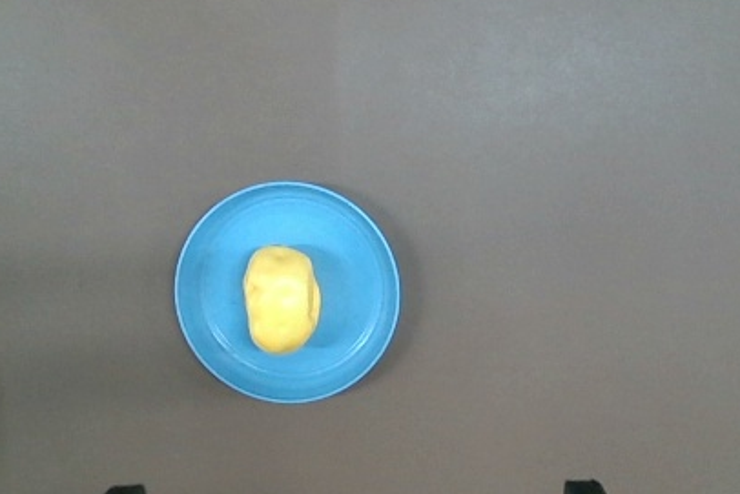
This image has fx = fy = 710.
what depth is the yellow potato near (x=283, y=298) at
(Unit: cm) 58.4 cm, roughly.
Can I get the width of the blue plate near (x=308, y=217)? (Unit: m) About 0.199 m.
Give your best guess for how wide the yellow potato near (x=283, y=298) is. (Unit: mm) 62 mm wide.
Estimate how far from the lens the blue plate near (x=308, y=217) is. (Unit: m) It's roughly 0.627 m from the lens.
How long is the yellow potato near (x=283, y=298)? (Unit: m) I'd guess 0.090 m.
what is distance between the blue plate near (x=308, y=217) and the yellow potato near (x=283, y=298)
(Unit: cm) Around 8.2 cm, point to point.
